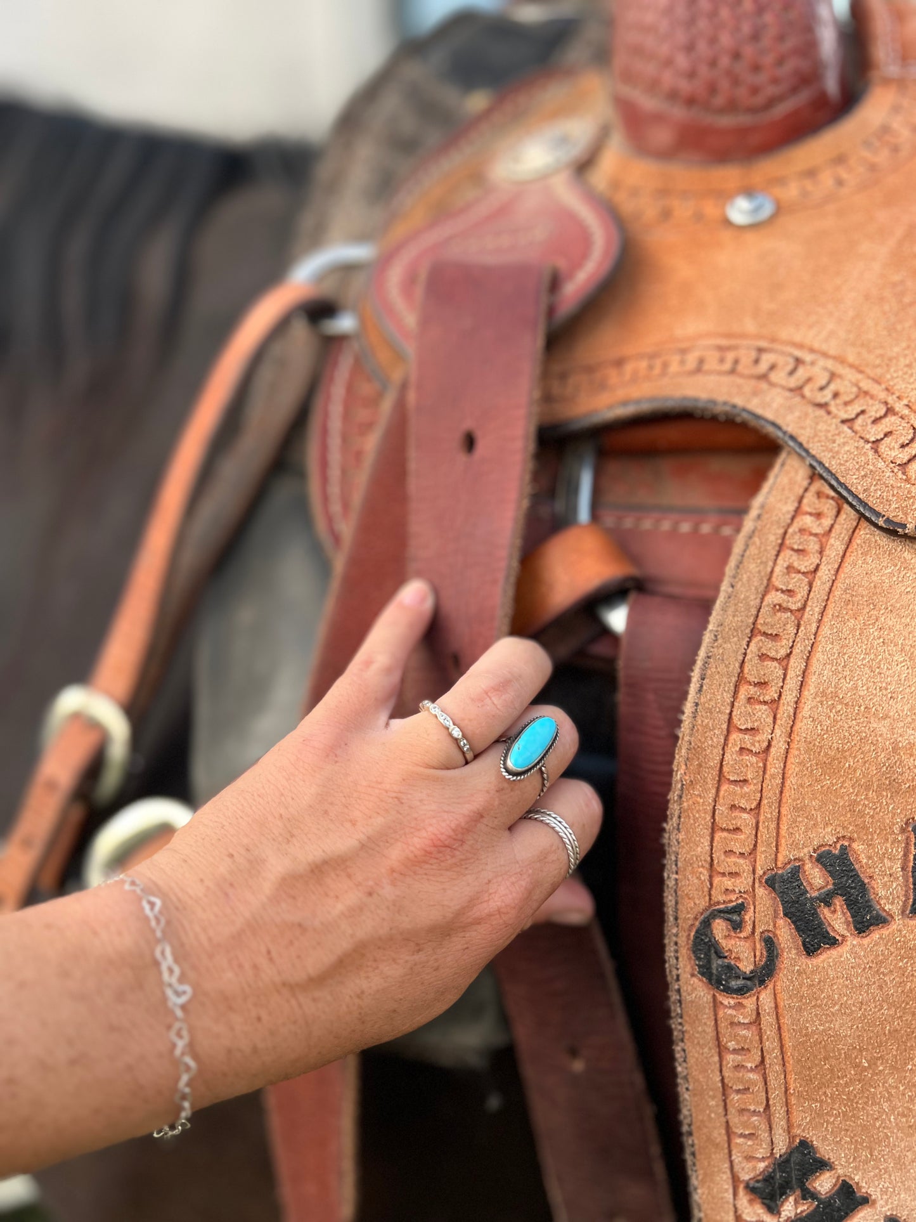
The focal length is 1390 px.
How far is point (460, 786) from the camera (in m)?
0.35
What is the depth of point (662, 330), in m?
0.45
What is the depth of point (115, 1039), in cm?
31.3
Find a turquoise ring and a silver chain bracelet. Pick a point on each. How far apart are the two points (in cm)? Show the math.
Turquoise ring: pixel (530, 751), depth ~ 36.2 cm
Silver chain bracelet: pixel (175, 1006), depth ~ 31.9 cm
Difference in the image plane ~ 10.0 cm
Depth difference = 36.2 - 31.9 = 4.3 cm
Straight-line distance = sqrt(difference in the image plane**2 + depth difference**2) = sqrt(10.0**2 + 4.3**2) = 10.9 cm
